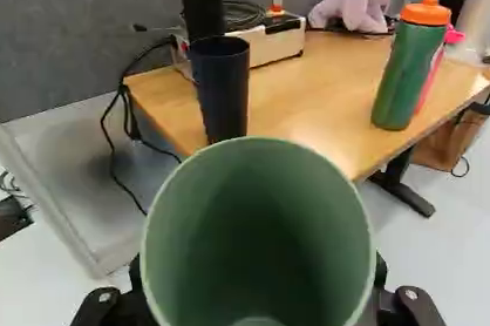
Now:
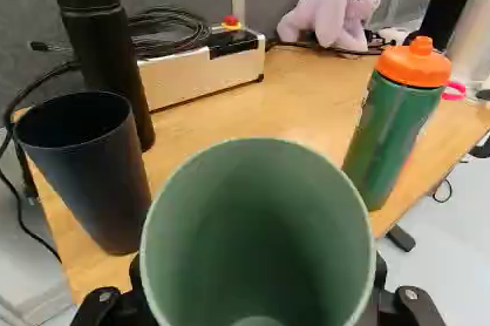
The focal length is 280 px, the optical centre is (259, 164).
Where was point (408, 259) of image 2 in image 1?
[427, 224]
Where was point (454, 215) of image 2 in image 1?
[470, 187]
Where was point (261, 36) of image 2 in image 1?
[303, 18]
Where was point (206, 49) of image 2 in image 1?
[263, 27]
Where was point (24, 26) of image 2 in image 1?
[126, 13]
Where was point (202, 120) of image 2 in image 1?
[260, 81]
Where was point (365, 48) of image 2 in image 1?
[385, 29]
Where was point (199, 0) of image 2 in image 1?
out of view
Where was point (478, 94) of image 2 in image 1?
[484, 59]
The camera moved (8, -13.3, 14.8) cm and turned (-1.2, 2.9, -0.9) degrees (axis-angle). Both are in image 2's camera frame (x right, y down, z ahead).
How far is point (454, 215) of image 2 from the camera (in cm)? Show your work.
Same point in image 1: (470, 187)
Lens distortion: small
Without the rotation = (470, 187) rotated by (1.2, -2.9, 0.9) degrees = (448, 183)
Disparity in y = 183 - 215 = -32 px
Pixels from centre = 183 - 164 = 19 px
Depth = (focal length × move down - pixels from centre × move ahead) / disparity = (280 × (-13.3) - 19 × 14.8) / (-32) = (-3724 - 281.2) / (-32) = -4005.2 / (-32) = 125.2 cm
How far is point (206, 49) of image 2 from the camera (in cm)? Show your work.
Same point in image 1: (263, 27)
Lens distortion: small
Without the rotation = (263, 27) rotated by (1.2, -2.9, 0.9) degrees = (251, 20)
Disparity in x = 251 - 206 = 45 px
Pixels from centre = 251 - 259 = -8 px
Depth = (focal length × move right - pixels from centre × move ahead) / disparity = (280 × 8 - (-8) × 14.8) / 45 = (2240 - (-118.4)) / 45 = 2358.4 / 45 = 52.4 cm
